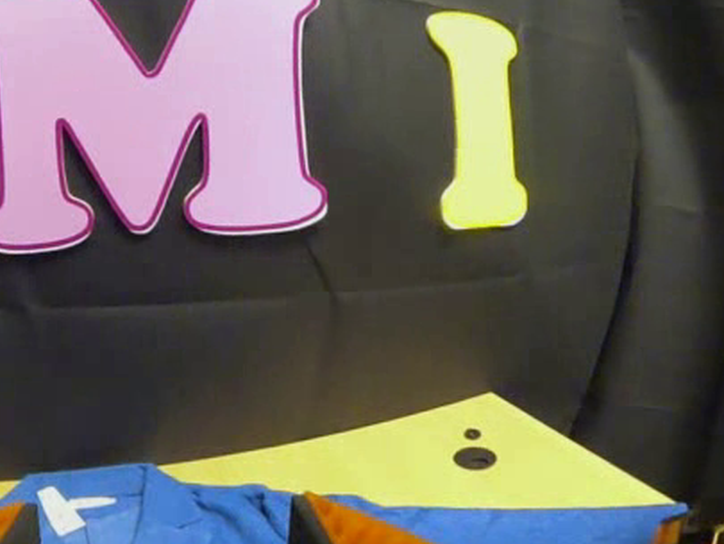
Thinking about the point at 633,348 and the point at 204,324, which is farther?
the point at 633,348

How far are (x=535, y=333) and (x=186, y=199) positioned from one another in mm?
533

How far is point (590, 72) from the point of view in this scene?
0.685 meters

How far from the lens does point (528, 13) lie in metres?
0.611

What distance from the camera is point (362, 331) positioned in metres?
0.643

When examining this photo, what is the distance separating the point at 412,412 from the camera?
725mm

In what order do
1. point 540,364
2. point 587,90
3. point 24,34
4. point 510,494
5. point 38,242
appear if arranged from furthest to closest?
point 540,364
point 587,90
point 510,494
point 38,242
point 24,34

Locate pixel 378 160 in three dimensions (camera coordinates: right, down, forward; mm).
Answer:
(20, -127, 576)

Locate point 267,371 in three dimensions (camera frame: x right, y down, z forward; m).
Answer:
(-0.100, 0.123, 0.613)

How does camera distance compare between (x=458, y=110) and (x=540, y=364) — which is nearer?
(x=458, y=110)

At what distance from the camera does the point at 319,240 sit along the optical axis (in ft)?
1.888

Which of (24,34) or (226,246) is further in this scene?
(226,246)

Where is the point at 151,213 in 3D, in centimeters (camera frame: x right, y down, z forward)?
(-18.9, -6.0, 48.7)

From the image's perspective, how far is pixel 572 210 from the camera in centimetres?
74.1

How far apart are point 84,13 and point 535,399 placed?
82.7 centimetres

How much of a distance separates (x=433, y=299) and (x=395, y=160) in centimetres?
19.4

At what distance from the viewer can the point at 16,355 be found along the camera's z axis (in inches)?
18.81

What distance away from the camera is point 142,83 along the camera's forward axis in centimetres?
44.3

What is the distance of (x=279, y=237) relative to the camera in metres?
0.558

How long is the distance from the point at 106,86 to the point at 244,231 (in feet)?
0.655

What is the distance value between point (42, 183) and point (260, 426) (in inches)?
15.45

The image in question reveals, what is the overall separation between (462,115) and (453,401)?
1.357 feet

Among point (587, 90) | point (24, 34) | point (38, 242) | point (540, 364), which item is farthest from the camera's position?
point (540, 364)
